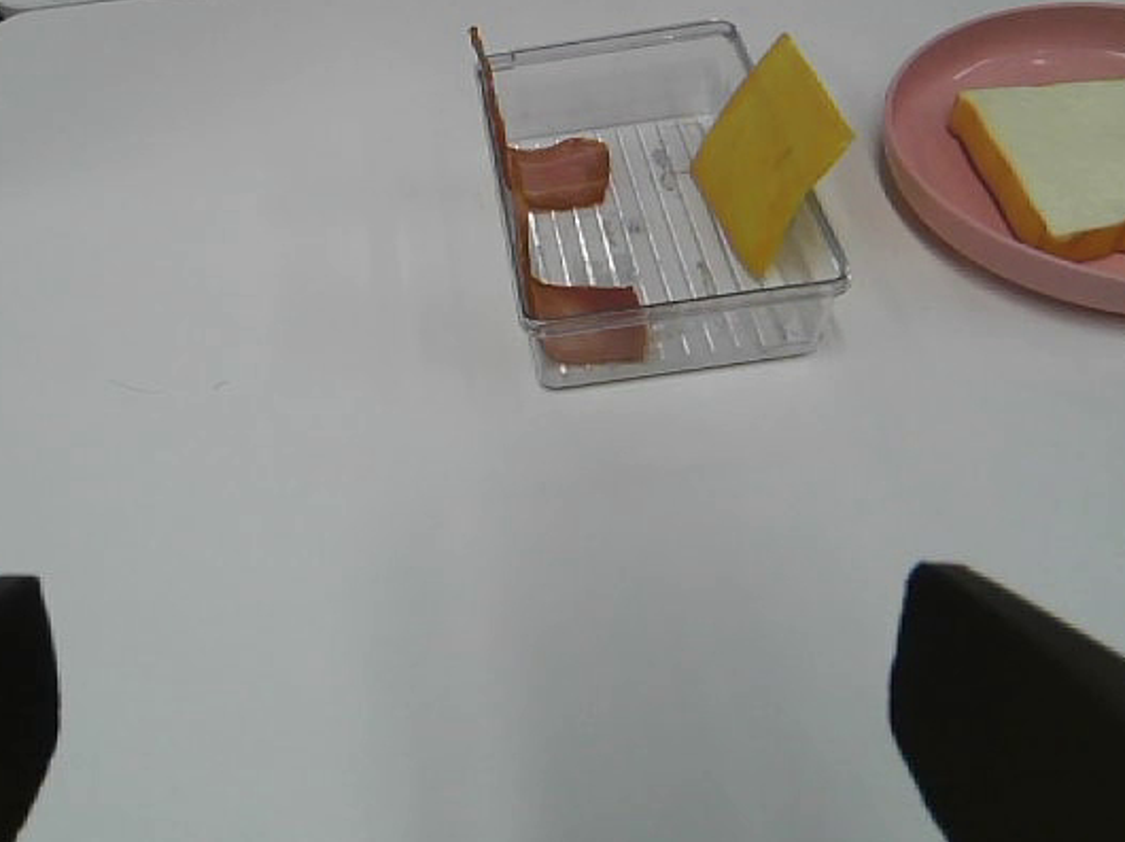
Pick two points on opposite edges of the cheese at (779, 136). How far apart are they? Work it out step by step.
Real span: about 7.9 cm
Edge pixels: (722, 225), (818, 77)
Span in pixels = sqrt((818 - 722)^2 + (225 - 77)^2) = 176 px
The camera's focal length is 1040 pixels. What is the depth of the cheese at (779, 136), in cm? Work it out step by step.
Depth = focal length * real span / span in pixels = 1040 * 7.9 / 176 = 46.7 cm
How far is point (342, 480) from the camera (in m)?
0.434
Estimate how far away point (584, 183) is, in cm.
53.3
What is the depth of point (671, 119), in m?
0.566
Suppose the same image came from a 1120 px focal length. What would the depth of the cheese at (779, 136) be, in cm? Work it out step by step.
Depth = focal length * real span / span in pixels = 1120 * 7.9 / 176 = 50.3 cm
